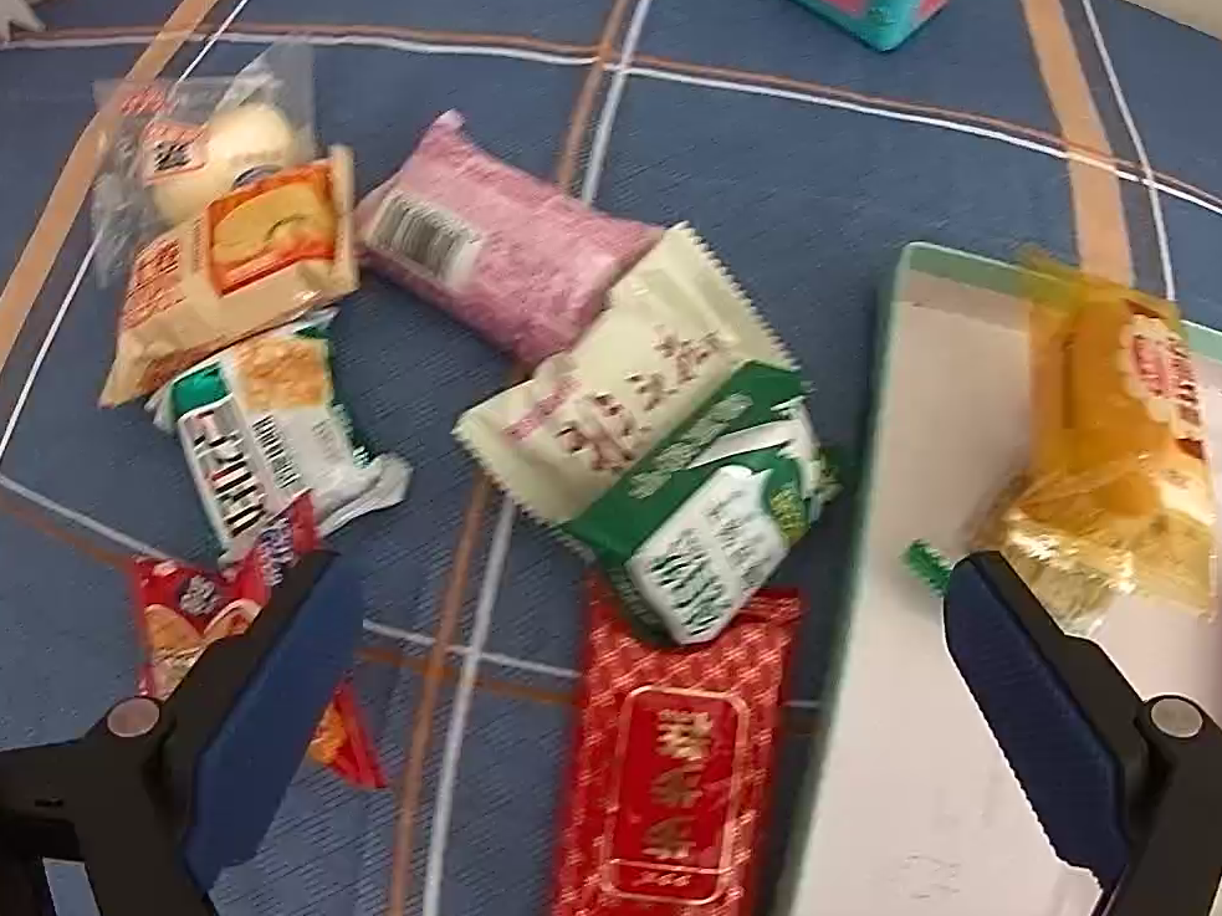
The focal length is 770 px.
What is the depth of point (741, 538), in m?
0.186
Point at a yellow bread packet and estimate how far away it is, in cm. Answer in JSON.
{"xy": [675, 327], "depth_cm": 21.6}
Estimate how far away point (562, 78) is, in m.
0.289
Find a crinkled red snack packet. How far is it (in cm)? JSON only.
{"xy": [675, 731], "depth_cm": 18.4}
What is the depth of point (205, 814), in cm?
5.7
